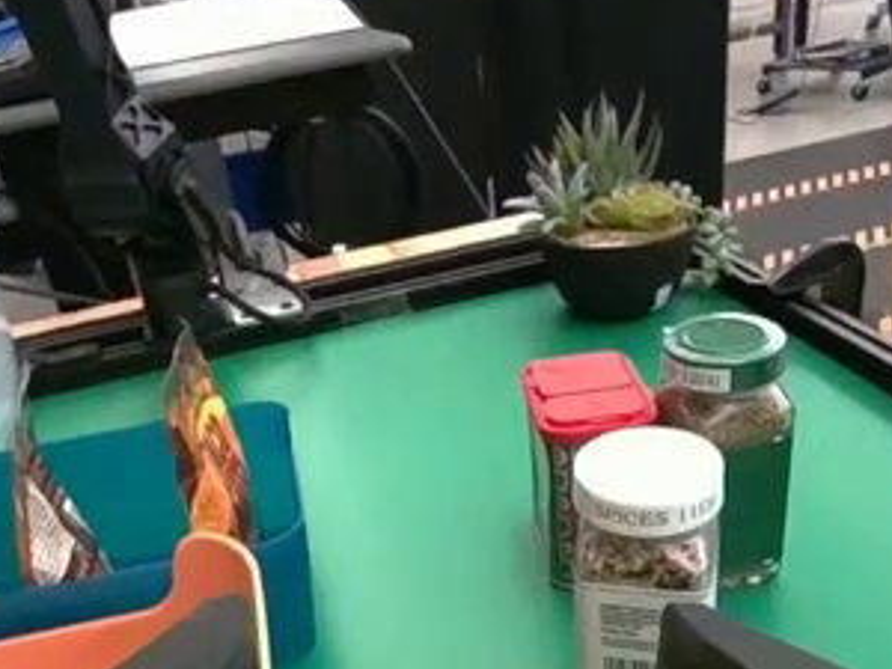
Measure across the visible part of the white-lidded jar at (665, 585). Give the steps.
Actual size: about 4.2 cm
Edges: (575, 585), (715, 585)
Size in the image = 715 - 575 = 140 px
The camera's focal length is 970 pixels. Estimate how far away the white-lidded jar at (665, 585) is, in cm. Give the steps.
Depth = focal length * actual size / size in the image = 970 * 4.2 / 140 = 29.1 cm
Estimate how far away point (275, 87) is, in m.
1.118
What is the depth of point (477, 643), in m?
0.403
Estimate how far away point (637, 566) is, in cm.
29.3
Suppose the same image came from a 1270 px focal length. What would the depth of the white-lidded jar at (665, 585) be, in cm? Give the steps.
Depth = focal length * actual size / size in the image = 1270 * 4.2 / 140 = 38.1 cm
